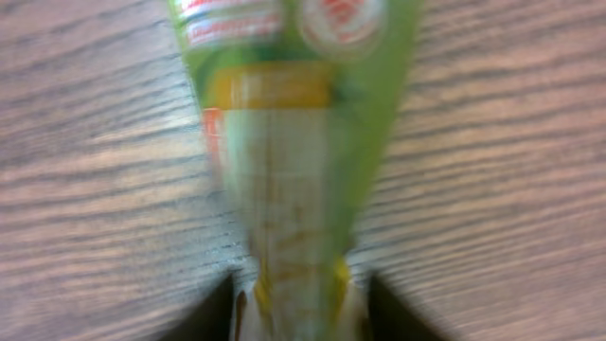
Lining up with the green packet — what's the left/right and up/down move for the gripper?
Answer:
Move 0.1 centimeters left and 6.0 centimeters up to align with the green packet.
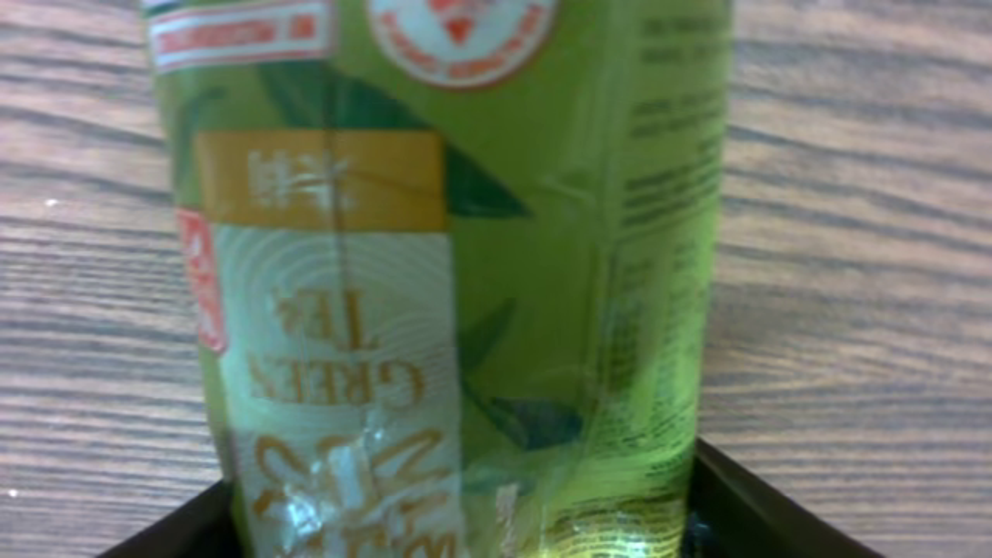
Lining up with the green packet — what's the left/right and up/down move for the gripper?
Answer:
Move 0.5 centimeters left and 6.0 centimeters up to align with the green packet.
